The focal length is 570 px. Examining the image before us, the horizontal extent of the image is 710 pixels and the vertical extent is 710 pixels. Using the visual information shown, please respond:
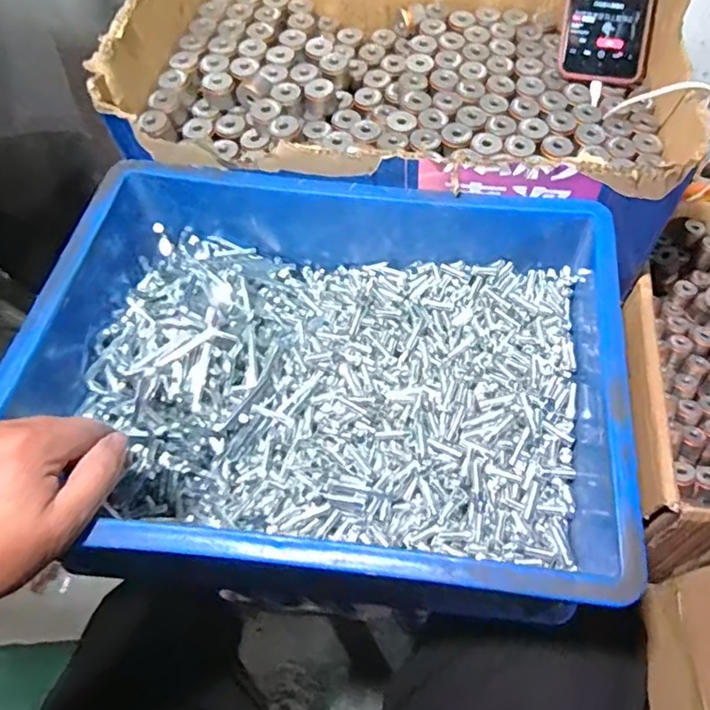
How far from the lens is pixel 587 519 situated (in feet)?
1.250

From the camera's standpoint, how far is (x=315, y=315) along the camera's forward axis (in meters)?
0.506

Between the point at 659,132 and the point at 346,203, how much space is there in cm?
29.7

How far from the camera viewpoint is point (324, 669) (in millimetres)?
1207

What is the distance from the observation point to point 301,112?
1.779ft

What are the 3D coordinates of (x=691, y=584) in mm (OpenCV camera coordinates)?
(258, 176, 405)

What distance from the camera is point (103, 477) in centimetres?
34.2

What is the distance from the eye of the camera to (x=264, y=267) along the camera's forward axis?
1.744 feet

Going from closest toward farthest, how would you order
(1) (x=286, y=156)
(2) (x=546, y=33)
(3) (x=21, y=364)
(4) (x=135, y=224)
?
(3) (x=21, y=364)
(1) (x=286, y=156)
(4) (x=135, y=224)
(2) (x=546, y=33)

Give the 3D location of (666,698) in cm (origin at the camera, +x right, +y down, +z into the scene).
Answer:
(24.4, 26.8, 41.7)

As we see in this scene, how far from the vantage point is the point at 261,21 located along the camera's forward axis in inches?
23.17

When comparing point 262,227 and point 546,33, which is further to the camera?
point 546,33

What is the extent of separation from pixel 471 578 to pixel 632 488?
10.8 cm

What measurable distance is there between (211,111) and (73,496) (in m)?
0.381

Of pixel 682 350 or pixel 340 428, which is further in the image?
pixel 682 350

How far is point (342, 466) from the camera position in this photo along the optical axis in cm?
43.2

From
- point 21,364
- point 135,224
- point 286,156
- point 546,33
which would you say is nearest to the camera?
point 21,364

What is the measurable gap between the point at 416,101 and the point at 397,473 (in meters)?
0.333

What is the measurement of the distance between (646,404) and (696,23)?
981 millimetres

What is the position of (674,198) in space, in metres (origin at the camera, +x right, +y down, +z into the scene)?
(0.277, -0.135, 0.451)

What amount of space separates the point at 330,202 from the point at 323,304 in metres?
0.090

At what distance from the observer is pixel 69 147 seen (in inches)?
20.83
